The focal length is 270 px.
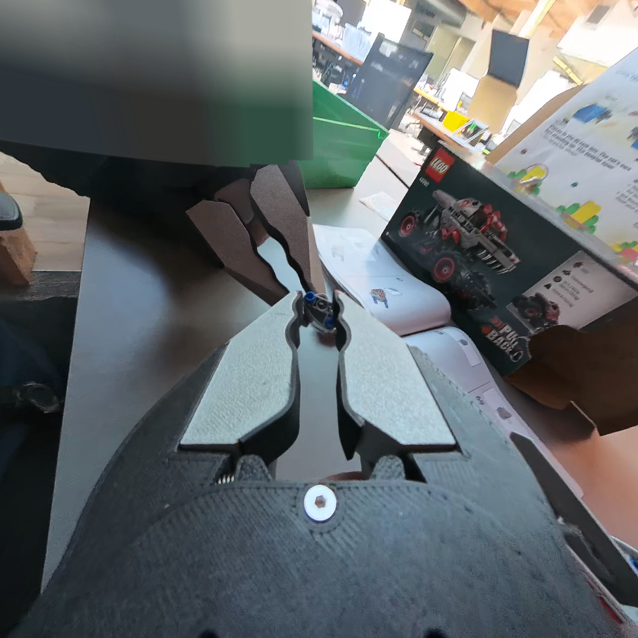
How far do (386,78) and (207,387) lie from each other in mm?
1913

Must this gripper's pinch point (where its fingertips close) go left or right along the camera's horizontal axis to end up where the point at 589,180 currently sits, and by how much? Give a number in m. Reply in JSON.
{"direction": "right", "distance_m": 0.351}

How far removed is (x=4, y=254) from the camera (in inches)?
32.48

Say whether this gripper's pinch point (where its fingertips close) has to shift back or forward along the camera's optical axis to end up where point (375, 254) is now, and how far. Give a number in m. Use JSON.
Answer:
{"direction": "forward", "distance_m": 0.230}

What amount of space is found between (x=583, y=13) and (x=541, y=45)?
1.927 ft

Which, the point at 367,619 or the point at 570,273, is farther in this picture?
the point at 570,273

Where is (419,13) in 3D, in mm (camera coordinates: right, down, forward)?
(1869, -5687, 4976)

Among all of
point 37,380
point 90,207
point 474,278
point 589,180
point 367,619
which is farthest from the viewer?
point 589,180

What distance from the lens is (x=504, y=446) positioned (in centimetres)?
6.4

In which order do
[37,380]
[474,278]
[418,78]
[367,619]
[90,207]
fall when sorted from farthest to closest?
1. [418,78]
2. [474,278]
3. [90,207]
4. [37,380]
5. [367,619]

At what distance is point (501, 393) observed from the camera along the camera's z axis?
11.33 inches

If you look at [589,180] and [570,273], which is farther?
[589,180]

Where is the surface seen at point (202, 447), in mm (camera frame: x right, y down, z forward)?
(-28, 30, 63)

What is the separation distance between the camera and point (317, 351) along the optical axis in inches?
9.39

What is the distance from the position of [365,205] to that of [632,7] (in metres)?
7.213

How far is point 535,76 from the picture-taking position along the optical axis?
4.385m

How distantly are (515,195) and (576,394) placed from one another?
0.775 feet

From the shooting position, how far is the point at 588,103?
361 millimetres

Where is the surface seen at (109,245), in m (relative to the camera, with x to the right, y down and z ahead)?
(-0.181, -0.064, 0.231)

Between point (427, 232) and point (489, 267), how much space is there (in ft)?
0.304

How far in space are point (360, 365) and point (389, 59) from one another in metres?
1.964

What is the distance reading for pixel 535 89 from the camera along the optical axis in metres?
4.160

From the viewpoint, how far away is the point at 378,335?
0.101 meters

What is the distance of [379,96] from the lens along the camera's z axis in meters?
1.450

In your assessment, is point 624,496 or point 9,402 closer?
point 9,402

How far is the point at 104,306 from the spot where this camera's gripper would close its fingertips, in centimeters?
16.2

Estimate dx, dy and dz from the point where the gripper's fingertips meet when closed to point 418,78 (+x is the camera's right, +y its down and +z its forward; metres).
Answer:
(0.483, -1.148, 1.140)
